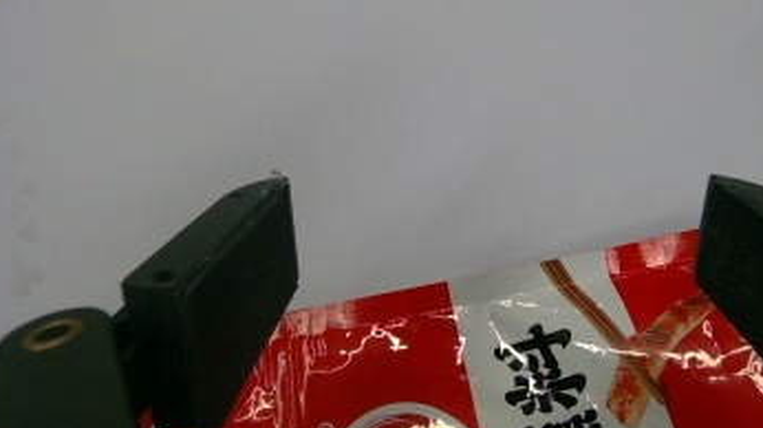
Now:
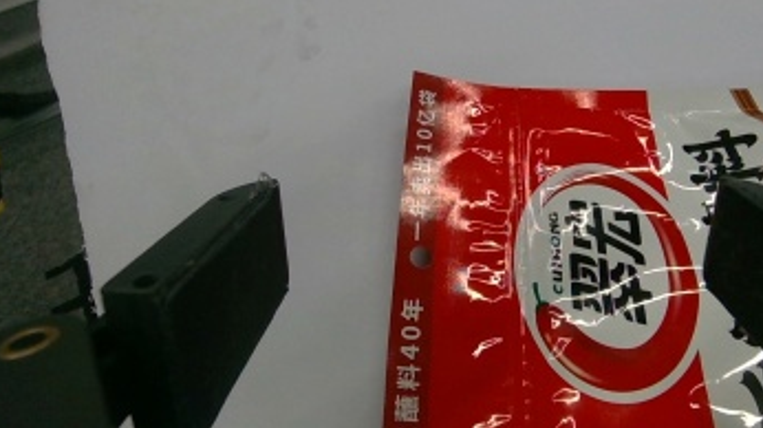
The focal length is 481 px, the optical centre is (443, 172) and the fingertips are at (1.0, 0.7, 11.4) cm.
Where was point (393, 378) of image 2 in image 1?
out of view
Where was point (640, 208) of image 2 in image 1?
out of view
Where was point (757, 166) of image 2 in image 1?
[575, 373]
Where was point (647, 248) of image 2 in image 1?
out of view
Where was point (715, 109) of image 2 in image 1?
[526, 293]
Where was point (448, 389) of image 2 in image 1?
out of view
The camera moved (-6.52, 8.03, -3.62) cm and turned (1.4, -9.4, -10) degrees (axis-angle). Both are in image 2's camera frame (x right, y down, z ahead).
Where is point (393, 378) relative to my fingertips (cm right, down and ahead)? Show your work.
In image 1: out of view, so can't triangulate
Estimated depth ≈ 15.1 cm
Right of the camera = (x - centre x) · depth / focal length = (393 - 443) · 15.1 / 481 = -1.6 cm
Down from the camera = (y - centre y) · depth / focal length = (378 - 172) · 15.1 / 481 = 6.5 cm
Offset = (right, down, depth) - fingertips = (-1.6, 6.5, 15.1) - (1.0, 0.7, 11.4) = (-2.6, 5.8, 3.7) cm
Between the fingers? no
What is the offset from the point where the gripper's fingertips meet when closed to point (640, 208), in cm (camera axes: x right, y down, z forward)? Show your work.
In image 1: out of view, so can't triangulate
Estimated depth ≈ 18.1 cm
Right of the camera = (x - centre x) · depth / focal length = (640 - 443) · 18.1 / 481 = 7.4 cm
Down from the camera = (y - centre y) · depth / focal length = (208 - 172) · 18.1 / 481 = 1.4 cm
Offset = (right, down, depth) - fingertips = (7.4, 1.4, 18.1) - (1.0, 0.7, 11.4) = (6.4, 0.7, 6.7) cm
Between the fingers? no
